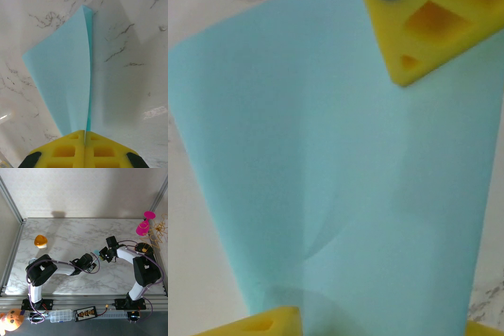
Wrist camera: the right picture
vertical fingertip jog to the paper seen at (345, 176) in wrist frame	Up: 1.1in
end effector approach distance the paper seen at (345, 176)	1.2in
